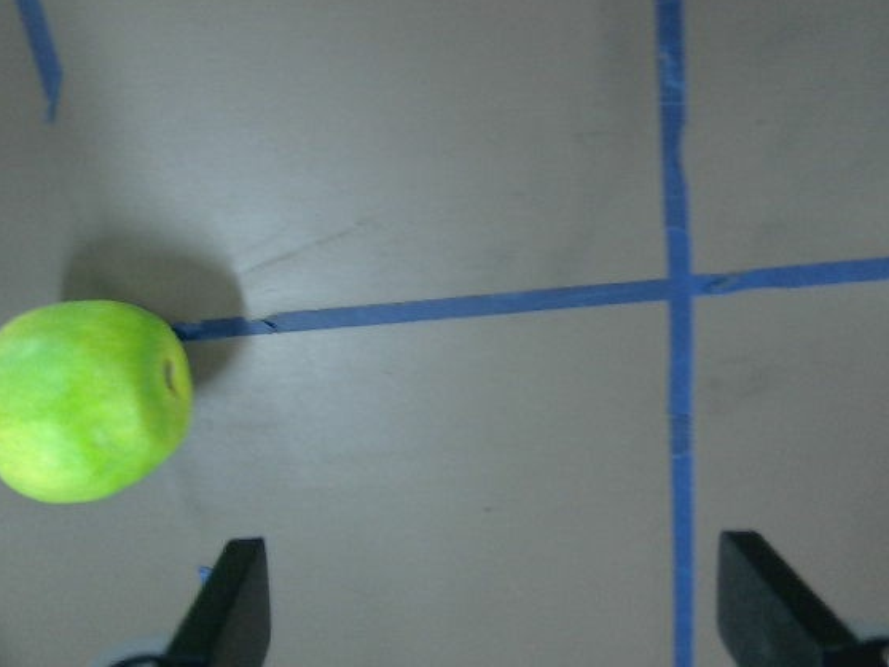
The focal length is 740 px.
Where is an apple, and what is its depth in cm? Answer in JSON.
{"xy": [82, 387], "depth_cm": 27.8}
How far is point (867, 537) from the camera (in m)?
0.351
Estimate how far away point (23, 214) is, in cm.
31.9
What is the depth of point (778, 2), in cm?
26.1
